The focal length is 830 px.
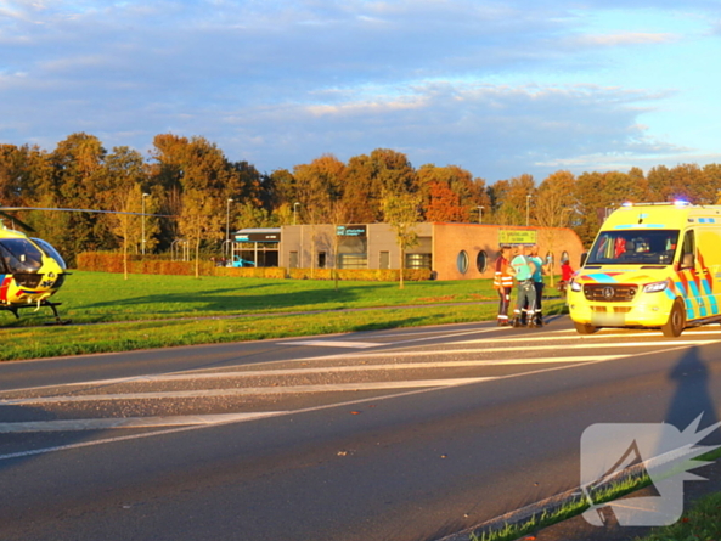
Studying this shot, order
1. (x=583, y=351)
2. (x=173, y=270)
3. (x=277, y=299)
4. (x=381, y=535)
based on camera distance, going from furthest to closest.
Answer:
(x=173, y=270)
(x=277, y=299)
(x=583, y=351)
(x=381, y=535)

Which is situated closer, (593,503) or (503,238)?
(593,503)

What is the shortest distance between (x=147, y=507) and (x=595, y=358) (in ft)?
31.2

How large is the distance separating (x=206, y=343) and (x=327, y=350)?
10.1 ft

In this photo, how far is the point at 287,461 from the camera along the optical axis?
674 centimetres

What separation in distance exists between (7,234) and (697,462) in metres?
18.0

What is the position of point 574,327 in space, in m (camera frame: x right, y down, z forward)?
(4.95, 1.32, 19.32)

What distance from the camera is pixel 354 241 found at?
65.3m

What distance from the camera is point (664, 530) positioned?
181 inches

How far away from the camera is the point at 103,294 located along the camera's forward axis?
3636 cm

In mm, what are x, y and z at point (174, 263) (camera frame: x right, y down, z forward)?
(-15019, -588, 66866)

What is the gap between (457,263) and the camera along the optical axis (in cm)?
6058

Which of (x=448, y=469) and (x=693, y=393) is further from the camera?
(x=693, y=393)

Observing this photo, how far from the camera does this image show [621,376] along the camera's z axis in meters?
11.4

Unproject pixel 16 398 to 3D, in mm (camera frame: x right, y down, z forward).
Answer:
(-3996, 1483, 9576)

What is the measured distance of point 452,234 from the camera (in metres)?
59.8

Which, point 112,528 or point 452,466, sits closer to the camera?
point 112,528

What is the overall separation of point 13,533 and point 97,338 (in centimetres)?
1227

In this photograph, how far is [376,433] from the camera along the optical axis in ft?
25.7

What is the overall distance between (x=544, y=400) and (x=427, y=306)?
60.4 ft

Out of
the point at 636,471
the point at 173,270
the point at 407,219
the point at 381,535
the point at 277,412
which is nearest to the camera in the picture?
the point at 381,535

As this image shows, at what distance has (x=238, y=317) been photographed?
22.8m

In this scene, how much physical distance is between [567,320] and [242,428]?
15.0m
